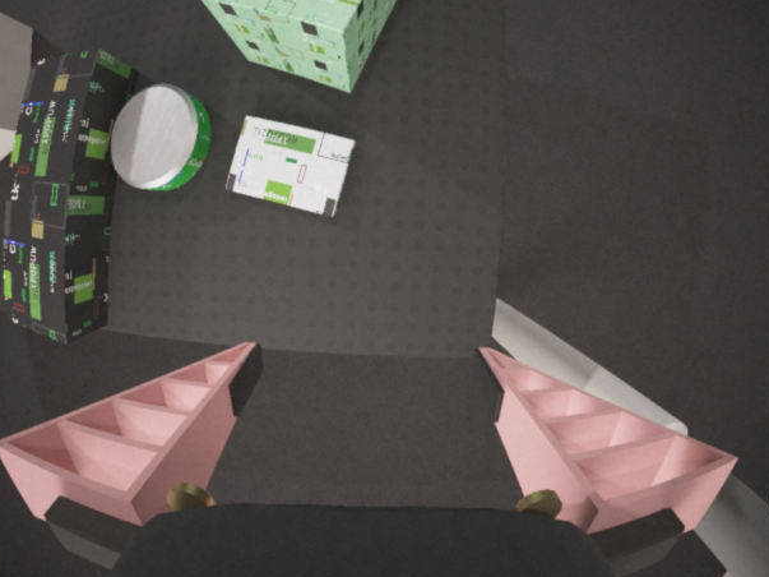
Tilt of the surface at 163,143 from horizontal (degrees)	0°
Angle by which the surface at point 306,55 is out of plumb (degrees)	0°
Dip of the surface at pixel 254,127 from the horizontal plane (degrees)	0°
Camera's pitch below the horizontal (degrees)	79°
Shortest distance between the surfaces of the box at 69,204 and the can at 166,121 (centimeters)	1 cm
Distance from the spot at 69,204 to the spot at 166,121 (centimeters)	10 cm
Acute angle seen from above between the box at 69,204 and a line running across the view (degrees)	80°
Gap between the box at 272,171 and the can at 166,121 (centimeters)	3 cm
